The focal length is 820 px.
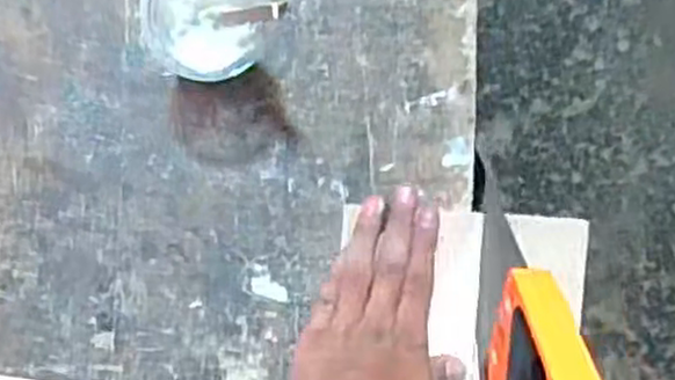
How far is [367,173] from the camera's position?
0.554m

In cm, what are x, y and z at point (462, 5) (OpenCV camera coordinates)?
(8.3, -12.4, 56.0)

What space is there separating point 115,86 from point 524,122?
3.061ft

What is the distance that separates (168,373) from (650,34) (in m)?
1.092

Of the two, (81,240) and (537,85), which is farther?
(537,85)

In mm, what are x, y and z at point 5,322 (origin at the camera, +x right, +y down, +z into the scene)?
(-219, 88, 524)

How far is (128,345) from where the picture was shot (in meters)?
0.536

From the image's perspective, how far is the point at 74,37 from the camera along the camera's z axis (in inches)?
20.65

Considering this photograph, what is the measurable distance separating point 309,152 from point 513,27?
2.865 feet

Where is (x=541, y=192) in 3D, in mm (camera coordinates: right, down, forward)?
(326, 5, 1358)

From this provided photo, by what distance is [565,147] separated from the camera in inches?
53.39

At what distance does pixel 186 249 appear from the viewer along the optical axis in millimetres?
541

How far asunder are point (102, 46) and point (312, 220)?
18.0 centimetres

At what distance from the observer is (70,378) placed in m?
0.529

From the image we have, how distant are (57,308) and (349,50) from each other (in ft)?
0.850

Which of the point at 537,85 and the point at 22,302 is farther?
the point at 537,85

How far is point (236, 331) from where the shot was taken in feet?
1.791

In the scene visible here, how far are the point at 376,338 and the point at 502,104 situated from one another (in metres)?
0.902

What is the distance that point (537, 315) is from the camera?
0.413 meters

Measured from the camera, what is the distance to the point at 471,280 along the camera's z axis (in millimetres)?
554
